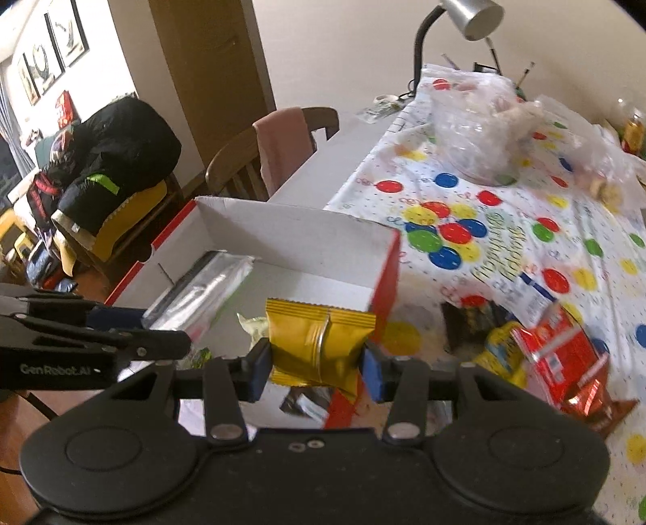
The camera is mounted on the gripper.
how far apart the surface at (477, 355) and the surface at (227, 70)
2.469 m
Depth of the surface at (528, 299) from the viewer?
0.293 m
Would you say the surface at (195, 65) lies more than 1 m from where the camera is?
Yes
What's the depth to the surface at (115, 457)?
0.040 m
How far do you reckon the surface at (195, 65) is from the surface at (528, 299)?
2.254 m
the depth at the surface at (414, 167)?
0.515 m
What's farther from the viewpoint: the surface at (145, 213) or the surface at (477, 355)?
The surface at (145, 213)
